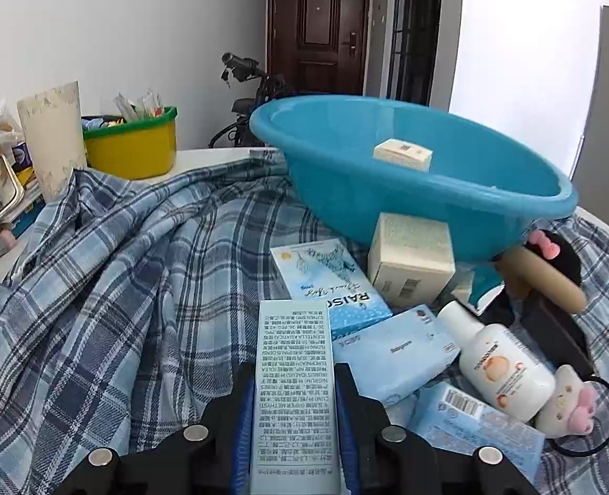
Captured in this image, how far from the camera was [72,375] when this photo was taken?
131mm

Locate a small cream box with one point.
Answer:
(402, 155)

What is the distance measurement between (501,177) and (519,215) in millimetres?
236

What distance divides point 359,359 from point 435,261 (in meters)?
0.08

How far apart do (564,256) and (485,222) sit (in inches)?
4.28

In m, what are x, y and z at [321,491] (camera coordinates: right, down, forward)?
(0.006, 0.075, 0.080)

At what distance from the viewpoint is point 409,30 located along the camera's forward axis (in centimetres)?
222.1

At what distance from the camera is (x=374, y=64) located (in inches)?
124.78

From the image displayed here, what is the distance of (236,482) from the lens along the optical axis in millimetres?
62

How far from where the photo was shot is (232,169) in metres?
0.35

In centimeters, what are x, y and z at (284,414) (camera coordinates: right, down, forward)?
(-0.6, 5.5, 9.6)

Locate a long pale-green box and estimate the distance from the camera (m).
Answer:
(296, 396), 0.101 m

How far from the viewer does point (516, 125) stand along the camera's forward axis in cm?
138.9

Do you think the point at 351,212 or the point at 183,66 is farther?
the point at 183,66

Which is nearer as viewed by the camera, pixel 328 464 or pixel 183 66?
pixel 328 464

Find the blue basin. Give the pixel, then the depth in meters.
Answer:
(426,186), 0.179 meters

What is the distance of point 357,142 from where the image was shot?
0.45m

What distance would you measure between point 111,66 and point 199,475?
1058 mm

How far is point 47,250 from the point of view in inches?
8.60

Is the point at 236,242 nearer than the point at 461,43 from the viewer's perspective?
Yes
